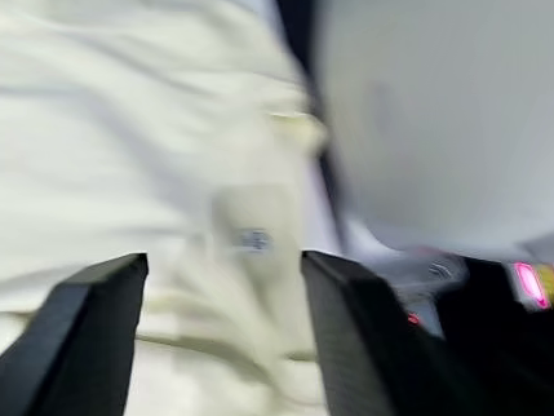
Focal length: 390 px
true distance the spot at (0, 71) to the cloth @ (34, 186) (inches) = 3.6
shallower of the spot at (297, 98) and the cloth @ (34, 186) = cloth @ (34, 186)
measured depth of the spot at (230, 62) (inches) = 11.1
est. distance the spot at (297, 98) to the spot at (230, 62) (inches) = 2.1
the spot at (72, 149) depth estimate (inches) = 9.4
the spot at (132, 345) distance from viewpoint (inches) = 3.4
estimated 3D distance, the spot at (322, 217) to the spot at (132, 345) (inches) = 6.6
the spot at (0, 71) distance from lens (inches) = 10.1
